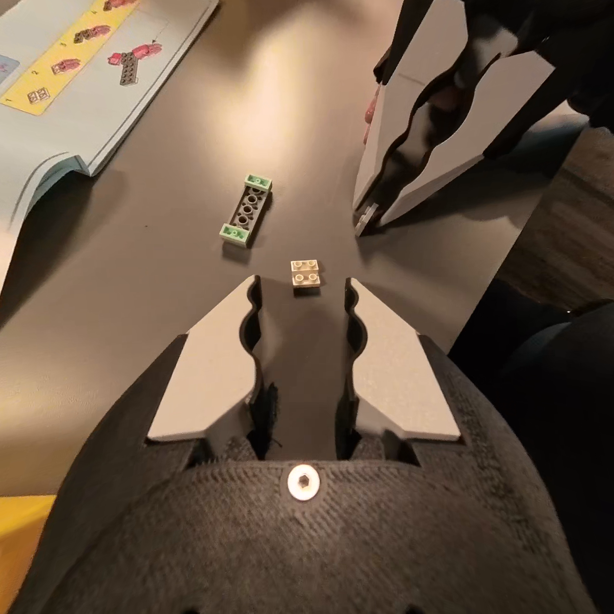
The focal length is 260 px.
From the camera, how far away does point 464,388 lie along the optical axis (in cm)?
7.4

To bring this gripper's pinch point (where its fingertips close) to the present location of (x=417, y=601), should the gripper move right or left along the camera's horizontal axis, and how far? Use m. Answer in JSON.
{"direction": "right", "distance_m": 0.016}

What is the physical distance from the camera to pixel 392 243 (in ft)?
0.56

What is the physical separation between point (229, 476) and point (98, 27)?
0.32 meters

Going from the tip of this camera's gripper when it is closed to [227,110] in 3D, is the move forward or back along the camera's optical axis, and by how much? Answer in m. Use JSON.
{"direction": "forward", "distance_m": 0.035}

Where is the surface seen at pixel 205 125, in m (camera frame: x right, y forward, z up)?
(-0.071, 0.182, 0.128)

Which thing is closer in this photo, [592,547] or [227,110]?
[592,547]

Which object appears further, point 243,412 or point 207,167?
point 207,167

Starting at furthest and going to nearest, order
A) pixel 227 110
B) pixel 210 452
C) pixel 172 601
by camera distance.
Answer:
pixel 227 110, pixel 210 452, pixel 172 601

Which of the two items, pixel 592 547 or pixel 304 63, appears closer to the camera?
pixel 592 547

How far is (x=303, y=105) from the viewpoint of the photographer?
0.20 meters

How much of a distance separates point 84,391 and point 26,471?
38mm

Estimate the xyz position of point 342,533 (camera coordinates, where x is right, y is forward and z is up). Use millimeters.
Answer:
(6, 44, -39)

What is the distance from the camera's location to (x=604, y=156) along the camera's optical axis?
4.039 ft

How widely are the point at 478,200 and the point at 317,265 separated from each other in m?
0.13

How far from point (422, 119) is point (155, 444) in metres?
0.27

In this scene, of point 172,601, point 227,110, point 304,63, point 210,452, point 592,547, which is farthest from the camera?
point 304,63

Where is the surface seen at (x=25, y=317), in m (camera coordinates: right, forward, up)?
(-0.147, 0.134, -0.006)

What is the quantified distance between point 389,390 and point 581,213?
162.4 centimetres

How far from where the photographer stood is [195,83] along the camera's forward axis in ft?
0.63

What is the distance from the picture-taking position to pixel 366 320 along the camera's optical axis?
3.97 inches

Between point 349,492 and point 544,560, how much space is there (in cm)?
3.4

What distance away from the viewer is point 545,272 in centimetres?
101.8

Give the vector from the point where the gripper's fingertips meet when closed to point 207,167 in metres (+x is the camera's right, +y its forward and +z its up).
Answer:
(-0.067, 0.020, 0.078)

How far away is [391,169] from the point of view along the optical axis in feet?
0.62

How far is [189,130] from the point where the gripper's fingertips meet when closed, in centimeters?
13.8

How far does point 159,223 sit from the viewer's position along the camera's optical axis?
15.7 cm
